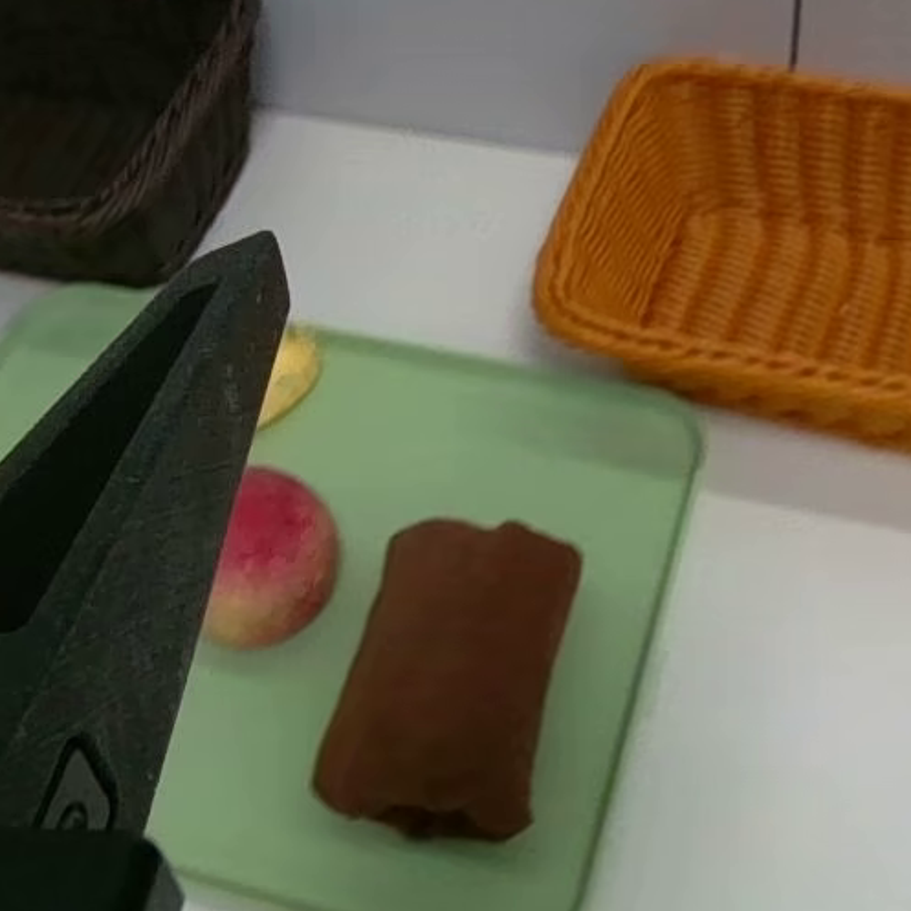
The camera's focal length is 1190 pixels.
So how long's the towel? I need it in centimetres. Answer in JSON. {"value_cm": 12.1}
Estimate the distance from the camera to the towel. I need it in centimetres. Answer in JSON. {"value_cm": 45.5}
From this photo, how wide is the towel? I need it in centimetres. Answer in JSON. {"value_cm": 7.5}
